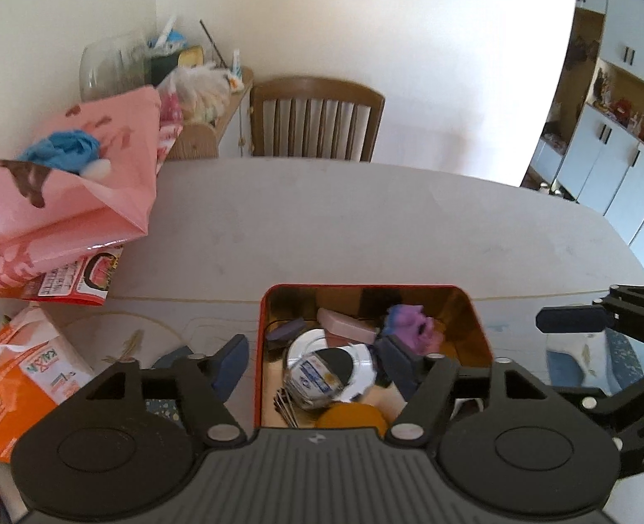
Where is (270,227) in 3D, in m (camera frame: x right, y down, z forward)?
(-0.065, -0.044, 0.395)

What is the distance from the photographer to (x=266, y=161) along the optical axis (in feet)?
1.694

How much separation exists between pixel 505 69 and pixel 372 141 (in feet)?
2.214

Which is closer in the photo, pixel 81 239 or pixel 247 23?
pixel 81 239

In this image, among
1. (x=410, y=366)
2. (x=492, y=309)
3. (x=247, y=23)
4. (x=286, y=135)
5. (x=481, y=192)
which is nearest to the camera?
(x=410, y=366)

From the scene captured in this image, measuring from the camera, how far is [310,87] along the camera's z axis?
932 millimetres

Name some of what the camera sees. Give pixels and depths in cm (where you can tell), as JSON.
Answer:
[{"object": "round clear case", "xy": [319, 374]}, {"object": "pink block", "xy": [347, 326], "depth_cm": 24.7}, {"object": "purple block", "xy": [286, 331], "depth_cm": 25.5}, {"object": "red tin", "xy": [261, 317], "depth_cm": 22.7}, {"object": "purple toy", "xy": [408, 326], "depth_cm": 24.1}, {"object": "pink bag", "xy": [72, 196], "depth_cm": 17.5}]

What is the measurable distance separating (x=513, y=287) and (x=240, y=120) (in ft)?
2.464

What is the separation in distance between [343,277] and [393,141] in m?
0.993

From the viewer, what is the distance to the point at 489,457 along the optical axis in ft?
0.141

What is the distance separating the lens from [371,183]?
49.8 cm

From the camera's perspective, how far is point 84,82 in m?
0.379

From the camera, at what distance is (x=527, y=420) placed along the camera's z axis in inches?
2.10

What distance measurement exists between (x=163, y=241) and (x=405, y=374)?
1.143 ft

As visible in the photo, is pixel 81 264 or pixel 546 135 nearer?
pixel 81 264

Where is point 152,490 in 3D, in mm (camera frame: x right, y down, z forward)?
(-27, 37, 35)

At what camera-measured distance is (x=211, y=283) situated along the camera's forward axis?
32.3 centimetres

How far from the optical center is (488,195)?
52.5 centimetres
